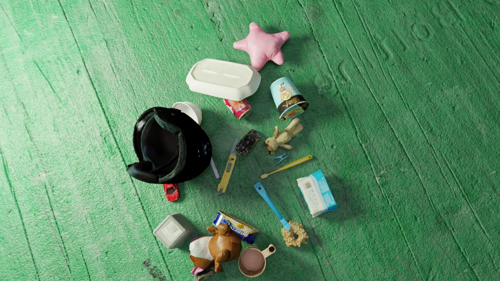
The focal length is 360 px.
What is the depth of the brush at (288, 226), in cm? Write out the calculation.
Edge pixels: (259, 181), (295, 246)
True span parallel to the image plane ≈ 24.3 cm
Span in the image = sqrt((295 - 259)^2 + (246 - 181)^2) = 74 px
Distance = focal length * true span / span in the image = 360 * 24.3 / 74 = 118.2 cm
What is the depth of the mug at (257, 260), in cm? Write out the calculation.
Edge pixels: (242, 252), (275, 252)
True span parallel to the image plane ≈ 10.4 cm
Span in the image = 275 - 242 = 33 px
Distance = focal length * true span / span in the image = 360 * 10.4 / 33 = 113.5 cm
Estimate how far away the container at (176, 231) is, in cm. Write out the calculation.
Edge pixels: (186, 218), (162, 243)
True span parallel to the image plane ≈ 11.0 cm
Span in the image = sqrt((186 - 162)^2 + (243 - 218)^2) = 35 px
Distance = focal length * true span / span in the image = 360 * 11.0 / 35 = 113.1 cm
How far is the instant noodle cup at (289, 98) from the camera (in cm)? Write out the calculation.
Edge pixels: (283, 77), (296, 117)
True span parallel to the image plane ≈ 14.4 cm
Span in the image = sqrt((296 - 283)^2 + (117 - 77)^2) = 42 px
Distance = focal length * true span / span in the image = 360 * 14.4 / 42 = 123.4 cm
